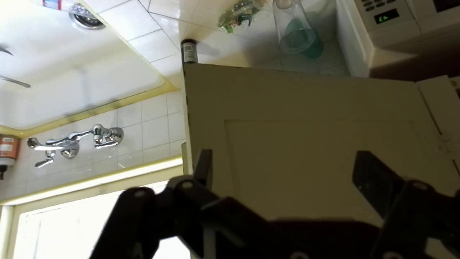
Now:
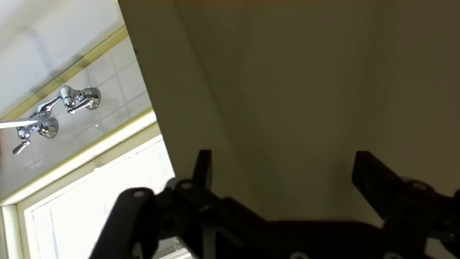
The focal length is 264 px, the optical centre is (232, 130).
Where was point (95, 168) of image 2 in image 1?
[99, 194]
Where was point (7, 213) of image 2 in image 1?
[5, 213]
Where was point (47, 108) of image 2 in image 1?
[77, 137]
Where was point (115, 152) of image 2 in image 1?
[120, 185]
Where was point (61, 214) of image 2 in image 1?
[54, 226]
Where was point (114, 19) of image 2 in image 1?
[153, 80]
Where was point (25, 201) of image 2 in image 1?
[24, 206]
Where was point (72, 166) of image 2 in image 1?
[79, 187]
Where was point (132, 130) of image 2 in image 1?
[140, 171]
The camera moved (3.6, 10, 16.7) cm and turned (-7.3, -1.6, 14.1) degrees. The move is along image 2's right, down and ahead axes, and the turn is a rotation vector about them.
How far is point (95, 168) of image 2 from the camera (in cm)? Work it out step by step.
Same point in image 1: (99, 194)
Lens distortion: small
Without the rotation = (99, 194) rotated by (7.3, 1.6, -14.1) degrees = (126, 187)
Disparity in x = 126 - 95 = 31 px
Pixels from centre = 126 - 232 = -106 px
Depth = (focal length * move right - pixels from centre * move ahead) / disparity = (264 * 3.6 - (-106) * 16.7) / 31 = (950.4 - (-1770.2)) / 31 = 2720.6 / 31 = 87.8 cm
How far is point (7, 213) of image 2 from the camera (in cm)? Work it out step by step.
Same point in image 1: (5, 213)
Lens distortion: small
Without the rotation = (5, 213) rotated by (7.3, 1.6, -14.1) degrees = (48, 224)
Disparity in x = 48 - 7 = 41 px
Pixels from centre = 48 - 232 = -184 px
Depth = (focal length * move right - pixels from centre * move ahead) / disparity = (264 * 3.6 - (-184) * 16.7) / 41 = (950.4 - (-3072.8)) / 41 = 4023.2 / 41 = 98.1 cm
